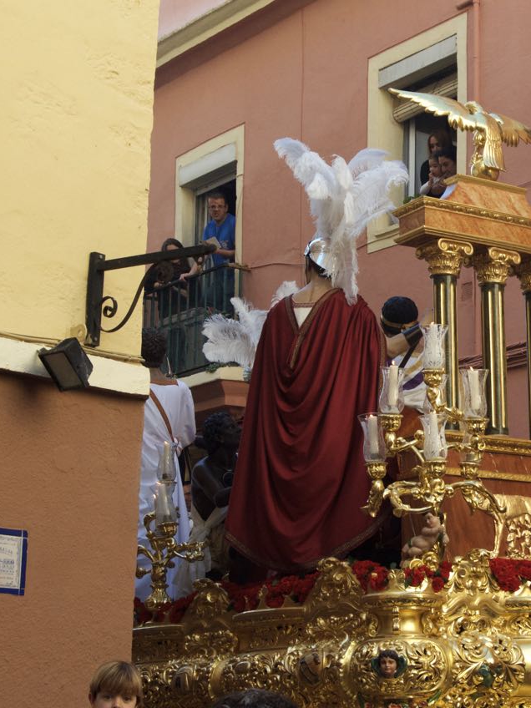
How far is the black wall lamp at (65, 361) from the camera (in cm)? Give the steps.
Edge pixels: (58, 342), (83, 389)
Physical size ≈ 19.9 cm
Apparent size = √((83 − 58)² + (389 − 342)²) = 53 px
Focal length ≈ 3260 px
Distance from the camera = focal length × physical size / apparent size = 3260 × 19.9 / 53 = 1224.0 cm
